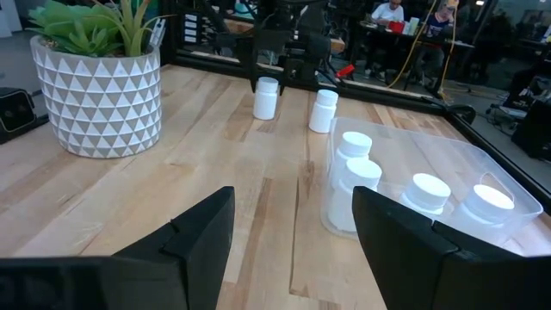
remaining stroke from the fingertips to the bottle at [324, 108] (cm) = 39.3
lateral correction for the bottle at [324, 108] (cm; positive means right) = 7.6
lateral and vertical gripper move to the white triangle-patterned pot at [102, 90] (cm; positive means right and up) = -19.9, 1.3
the white triangle-patterned pot at [102, 90] forward offset from the gripper tips along the gripper's pointing direction (cm) = 21.0
